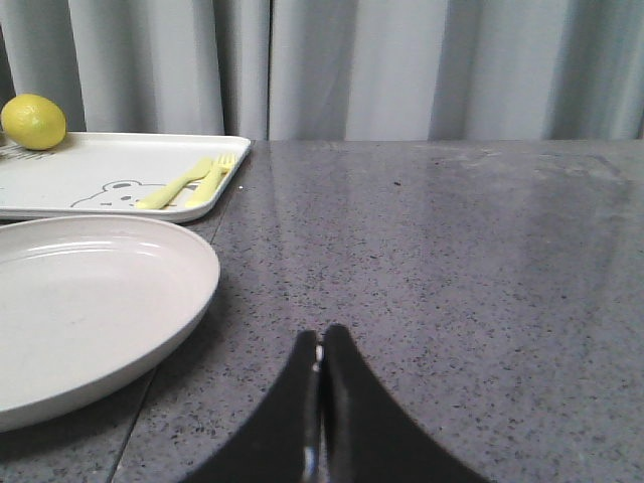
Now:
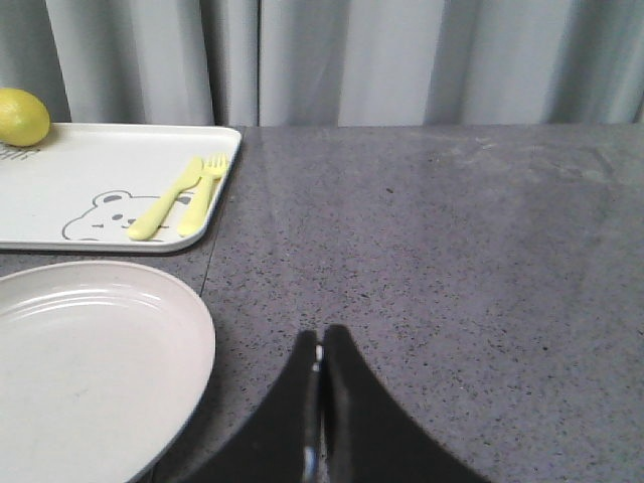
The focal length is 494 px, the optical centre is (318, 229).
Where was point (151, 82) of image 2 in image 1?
[165, 96]
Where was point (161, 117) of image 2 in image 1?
[173, 129]
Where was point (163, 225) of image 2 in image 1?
[171, 204]
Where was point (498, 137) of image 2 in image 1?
[503, 148]
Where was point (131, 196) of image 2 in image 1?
[140, 184]
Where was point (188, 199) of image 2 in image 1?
[196, 186]
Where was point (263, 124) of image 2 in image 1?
[271, 138]
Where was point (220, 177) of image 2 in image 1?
[228, 170]
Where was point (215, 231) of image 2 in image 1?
[223, 210]
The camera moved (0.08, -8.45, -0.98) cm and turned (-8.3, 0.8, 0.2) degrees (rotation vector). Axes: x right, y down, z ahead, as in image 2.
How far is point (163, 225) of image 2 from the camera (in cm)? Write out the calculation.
Same point in image 1: (171, 204)
Lens distortion: small
Corrected for the turn = (171, 204) rotated by (8.3, -0.8, -0.2) degrees = (160, 131)
Parallax in y = 131 − 225 = -94 px
Pixels from centre = 131 − 229 = -98 px
Depth = (focal length × move down − pixels from centre × move ahead) / parallax = (494 × (-8.45) − (-98) × (-0.98)) / (-94) = (-4174.3 − 96.04) / (-94) = -4270.34 / (-94) = 45.4 cm
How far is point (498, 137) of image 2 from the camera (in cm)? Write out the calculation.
Same point in image 1: (503, 148)
Lens distortion: small
Corrected for the turn = (503, 148) rotated by (8.3, -0.8, -0.2) degrees = (501, 72)
Parallax in y = 72 − 137 = -65 px
Pixels from centre = 72 − 229 = -157 px
Depth = (focal length × move down − pixels from centre × move ahead) / parallax = (494 × (-8.45) − (-157) × (-0.98)) / (-65) = (-4174.3 − 153.86) / (-65) = -4328.16 / (-65) = 66.6 cm
